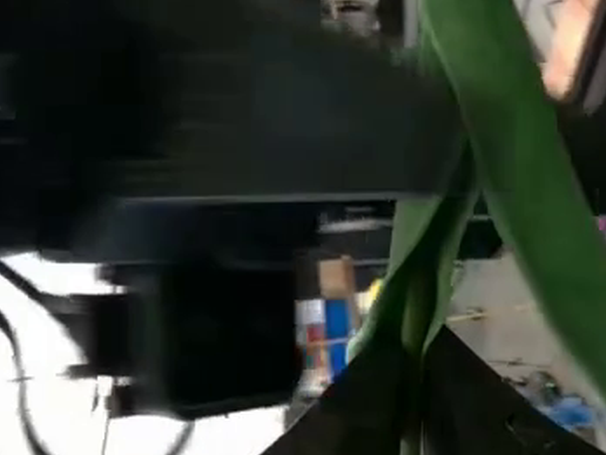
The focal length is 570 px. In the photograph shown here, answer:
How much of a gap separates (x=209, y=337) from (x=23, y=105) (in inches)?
3.31

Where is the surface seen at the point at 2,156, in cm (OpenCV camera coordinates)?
(-4.8, -1.1, 9.6)

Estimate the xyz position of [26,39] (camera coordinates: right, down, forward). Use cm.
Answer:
(-4.2, -2.9, 9.3)

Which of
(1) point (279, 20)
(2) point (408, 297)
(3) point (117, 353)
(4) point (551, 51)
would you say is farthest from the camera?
(4) point (551, 51)

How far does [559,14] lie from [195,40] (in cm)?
73.9

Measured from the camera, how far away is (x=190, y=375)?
15.4cm

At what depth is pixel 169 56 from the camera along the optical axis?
0.08m

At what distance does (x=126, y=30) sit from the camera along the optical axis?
0.281 ft

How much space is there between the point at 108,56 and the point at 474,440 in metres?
0.07

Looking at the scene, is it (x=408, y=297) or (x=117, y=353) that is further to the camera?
(x=117, y=353)

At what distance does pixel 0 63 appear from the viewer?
9.3 centimetres

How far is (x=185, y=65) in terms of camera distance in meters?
0.08

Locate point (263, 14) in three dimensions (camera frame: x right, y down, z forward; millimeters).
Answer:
(-5, -27, 75)

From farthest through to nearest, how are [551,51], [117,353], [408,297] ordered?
[551,51] → [117,353] → [408,297]

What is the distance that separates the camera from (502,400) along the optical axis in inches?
2.83

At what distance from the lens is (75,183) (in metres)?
0.09

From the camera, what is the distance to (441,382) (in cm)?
7.9

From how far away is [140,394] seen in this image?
150 mm

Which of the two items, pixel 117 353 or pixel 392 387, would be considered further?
pixel 117 353

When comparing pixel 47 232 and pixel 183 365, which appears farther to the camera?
pixel 183 365

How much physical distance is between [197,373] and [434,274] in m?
0.09
